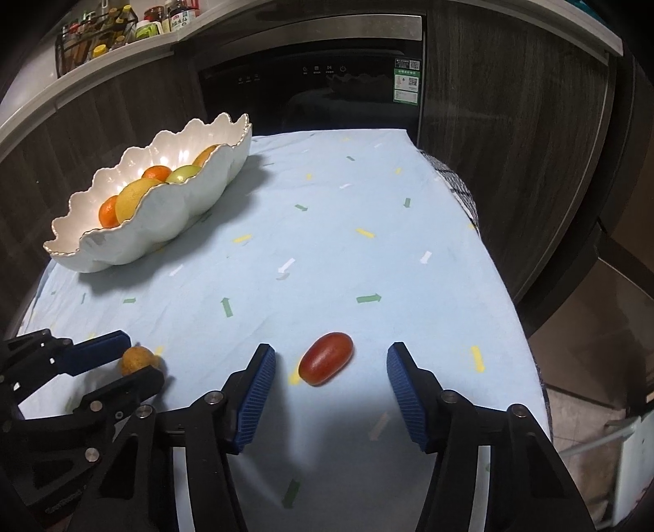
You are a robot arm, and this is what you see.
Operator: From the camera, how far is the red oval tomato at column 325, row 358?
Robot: 11.2 cm
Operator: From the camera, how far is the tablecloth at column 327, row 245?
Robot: 17.9 cm
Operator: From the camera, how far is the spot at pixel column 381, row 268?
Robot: 16.0 cm
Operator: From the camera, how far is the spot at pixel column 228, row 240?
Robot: 19.5 cm
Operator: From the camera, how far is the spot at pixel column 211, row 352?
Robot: 13.1 cm
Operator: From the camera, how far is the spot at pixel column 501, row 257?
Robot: 45.1 cm
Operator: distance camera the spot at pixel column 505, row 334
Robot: 11.7 cm
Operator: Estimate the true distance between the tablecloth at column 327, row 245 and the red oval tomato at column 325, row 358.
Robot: 9.1 cm
